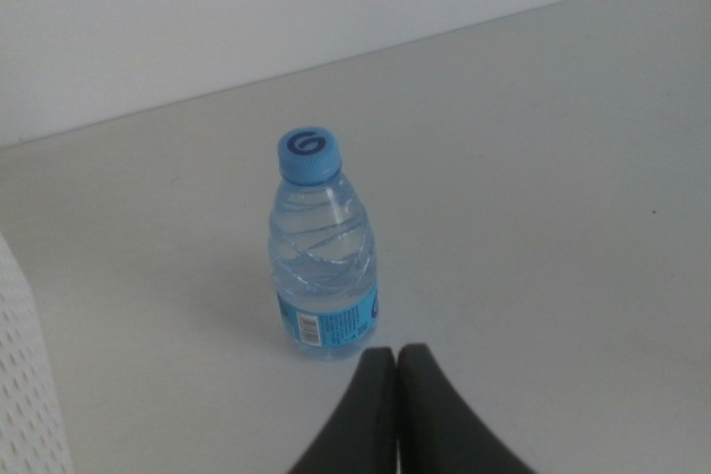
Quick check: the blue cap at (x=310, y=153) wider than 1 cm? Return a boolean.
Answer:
true
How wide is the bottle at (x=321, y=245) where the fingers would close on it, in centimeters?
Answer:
6.1
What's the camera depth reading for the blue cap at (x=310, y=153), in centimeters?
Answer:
28.4
